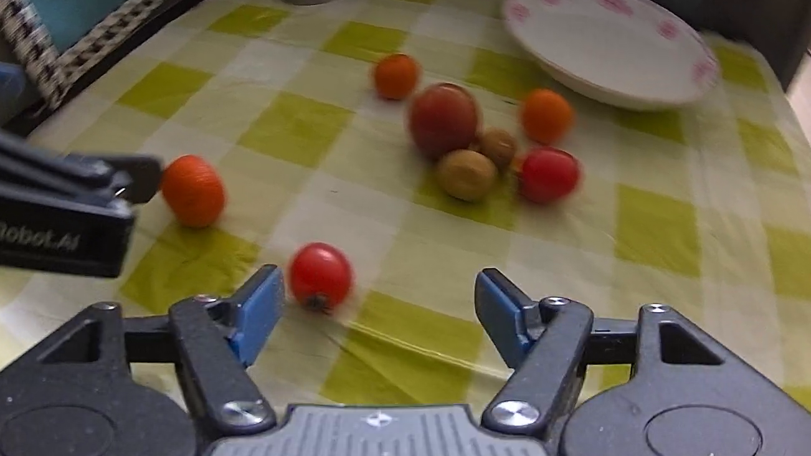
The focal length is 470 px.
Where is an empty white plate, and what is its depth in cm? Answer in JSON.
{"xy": [611, 43], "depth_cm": 34.7}
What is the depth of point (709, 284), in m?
0.196
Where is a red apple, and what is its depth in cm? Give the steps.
Pixel: (444, 120)
Edge pixels: (409, 133), (477, 104)
Size in pixels = √((477 − 409)² + (133 − 104)²) = 74 px
Actual size ≈ 4.0 cm
Distance = focal length × actual size ÷ size in pixels = 470 × 4.0 ÷ 74 = 25.4 cm
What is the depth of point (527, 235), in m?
0.228
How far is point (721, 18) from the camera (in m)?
0.363
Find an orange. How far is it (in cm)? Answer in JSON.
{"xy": [194, 190], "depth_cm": 20.9}
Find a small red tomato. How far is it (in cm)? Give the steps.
Pixel: (319, 273)
Edge pixels: (288, 266), (352, 287)
Size in pixels = √((352 − 288)² + (287 − 266)²) = 67 px
Actual size ≈ 2.9 cm
Distance = focal length × actual size ÷ size in pixels = 470 × 2.9 ÷ 67 = 20.3 cm
